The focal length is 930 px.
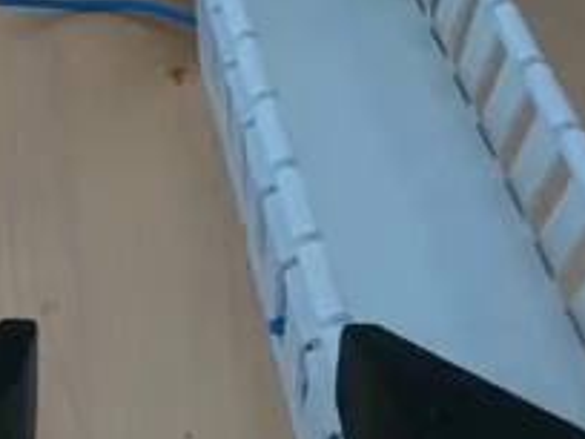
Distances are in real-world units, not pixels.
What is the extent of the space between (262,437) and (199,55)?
0.10 meters

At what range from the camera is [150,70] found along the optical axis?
0.22 metres

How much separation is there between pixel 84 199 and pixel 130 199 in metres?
0.01

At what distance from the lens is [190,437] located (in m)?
0.17

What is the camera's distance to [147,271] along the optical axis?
19.1 centimetres

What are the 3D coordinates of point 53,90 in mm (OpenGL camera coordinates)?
(-57, 31, -215)

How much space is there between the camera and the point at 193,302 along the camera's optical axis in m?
0.19

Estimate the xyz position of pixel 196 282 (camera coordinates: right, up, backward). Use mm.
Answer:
(-20, -13, -191)

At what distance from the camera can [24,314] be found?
184mm

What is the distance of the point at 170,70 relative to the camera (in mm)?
221

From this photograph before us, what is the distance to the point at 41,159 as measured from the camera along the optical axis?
0.671 ft

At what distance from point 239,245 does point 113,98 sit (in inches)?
1.95

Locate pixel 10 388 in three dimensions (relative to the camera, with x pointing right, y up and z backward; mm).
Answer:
(-26, -16, -82)

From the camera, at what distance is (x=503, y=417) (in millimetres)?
84

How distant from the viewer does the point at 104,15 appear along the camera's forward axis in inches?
9.03

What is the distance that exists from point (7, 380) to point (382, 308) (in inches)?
3.15

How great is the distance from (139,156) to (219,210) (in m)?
0.02
